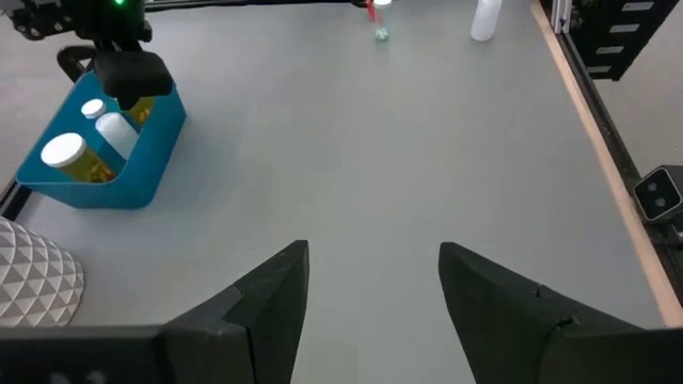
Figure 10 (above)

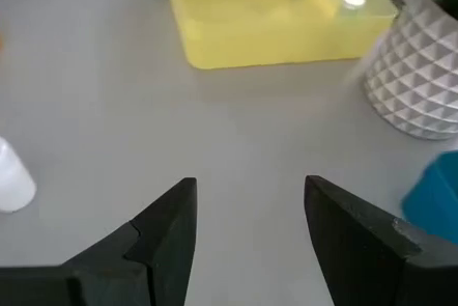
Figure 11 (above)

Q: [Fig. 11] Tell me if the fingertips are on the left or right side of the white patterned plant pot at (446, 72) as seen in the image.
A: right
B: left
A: B
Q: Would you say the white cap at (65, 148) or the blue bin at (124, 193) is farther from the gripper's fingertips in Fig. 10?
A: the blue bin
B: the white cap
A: B
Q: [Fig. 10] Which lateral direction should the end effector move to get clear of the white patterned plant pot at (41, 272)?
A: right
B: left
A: A
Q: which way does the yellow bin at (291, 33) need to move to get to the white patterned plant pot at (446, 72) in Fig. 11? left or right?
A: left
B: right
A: B
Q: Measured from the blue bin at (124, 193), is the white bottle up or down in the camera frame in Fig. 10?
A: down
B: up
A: B
